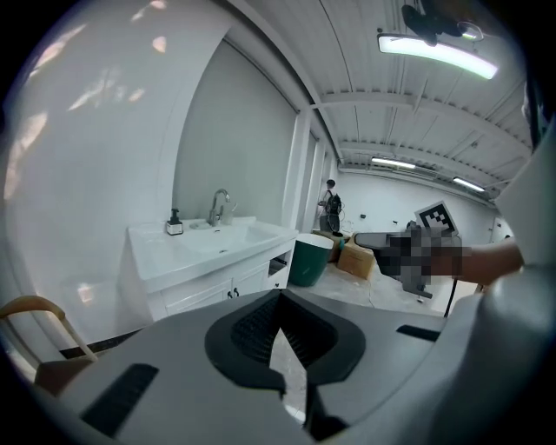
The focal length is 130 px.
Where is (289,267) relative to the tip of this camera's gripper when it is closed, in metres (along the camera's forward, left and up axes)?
(1.008, -0.091, -0.345)

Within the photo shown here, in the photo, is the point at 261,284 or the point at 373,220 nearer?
the point at 261,284

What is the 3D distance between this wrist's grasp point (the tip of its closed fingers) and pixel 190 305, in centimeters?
49.2

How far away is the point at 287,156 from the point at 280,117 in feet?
1.974

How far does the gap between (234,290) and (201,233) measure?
1.356ft

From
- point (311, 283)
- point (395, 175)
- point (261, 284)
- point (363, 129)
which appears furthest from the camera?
point (395, 175)

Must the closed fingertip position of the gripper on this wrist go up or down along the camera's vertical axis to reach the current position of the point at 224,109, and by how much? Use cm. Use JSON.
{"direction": "up", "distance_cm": 105.1}

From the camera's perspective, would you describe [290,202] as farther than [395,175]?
No

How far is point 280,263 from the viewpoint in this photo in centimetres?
109.8

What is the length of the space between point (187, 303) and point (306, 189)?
111.46 inches

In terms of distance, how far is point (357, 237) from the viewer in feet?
0.855

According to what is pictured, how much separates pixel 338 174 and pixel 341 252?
367.6 cm

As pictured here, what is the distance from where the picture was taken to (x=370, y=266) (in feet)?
6.282

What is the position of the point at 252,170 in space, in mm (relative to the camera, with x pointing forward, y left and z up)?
(1378, 289, 569)

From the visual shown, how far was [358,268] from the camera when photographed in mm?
2044

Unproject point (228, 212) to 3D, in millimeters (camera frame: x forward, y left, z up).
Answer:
(960, 385, 74)

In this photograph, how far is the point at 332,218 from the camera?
3175 mm

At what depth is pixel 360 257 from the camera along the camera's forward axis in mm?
2033

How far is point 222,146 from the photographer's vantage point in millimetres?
1008

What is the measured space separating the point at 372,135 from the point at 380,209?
8.857 feet

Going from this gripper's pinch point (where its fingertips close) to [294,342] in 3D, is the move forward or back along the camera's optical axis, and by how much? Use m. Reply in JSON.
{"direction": "back", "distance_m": 0.031}

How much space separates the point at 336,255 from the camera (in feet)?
8.002

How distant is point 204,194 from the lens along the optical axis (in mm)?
970

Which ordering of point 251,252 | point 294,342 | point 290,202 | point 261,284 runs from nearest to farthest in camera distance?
point 294,342
point 251,252
point 261,284
point 290,202

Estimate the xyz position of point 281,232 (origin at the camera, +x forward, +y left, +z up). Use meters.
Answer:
(1.025, -0.020, -0.082)

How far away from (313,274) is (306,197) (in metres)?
1.876

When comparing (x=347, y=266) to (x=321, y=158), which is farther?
(x=321, y=158)
